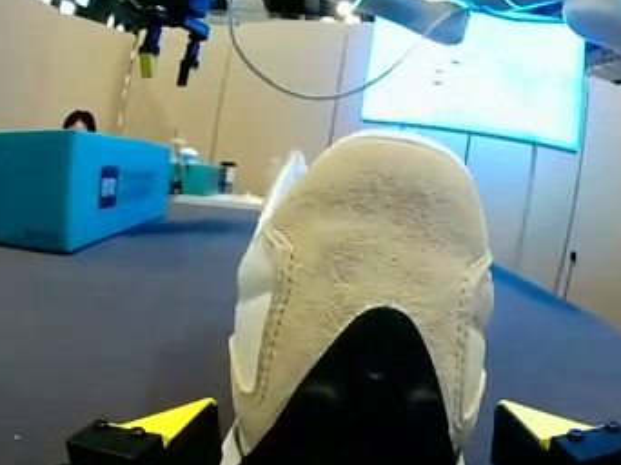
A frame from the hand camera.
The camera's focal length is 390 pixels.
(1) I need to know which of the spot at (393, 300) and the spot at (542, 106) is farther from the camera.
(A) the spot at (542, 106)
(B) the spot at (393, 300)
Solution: (A) the spot at (542, 106)
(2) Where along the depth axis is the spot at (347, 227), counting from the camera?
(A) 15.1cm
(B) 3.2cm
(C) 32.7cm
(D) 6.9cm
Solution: (D) 6.9cm
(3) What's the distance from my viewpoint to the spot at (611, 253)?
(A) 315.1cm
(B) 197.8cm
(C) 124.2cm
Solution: (B) 197.8cm
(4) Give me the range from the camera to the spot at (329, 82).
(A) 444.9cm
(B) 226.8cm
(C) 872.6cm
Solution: (B) 226.8cm
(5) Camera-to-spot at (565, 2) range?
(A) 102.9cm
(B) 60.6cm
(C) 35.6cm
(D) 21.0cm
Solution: (C) 35.6cm
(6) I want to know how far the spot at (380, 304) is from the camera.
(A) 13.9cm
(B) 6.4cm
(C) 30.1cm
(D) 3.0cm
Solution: (B) 6.4cm
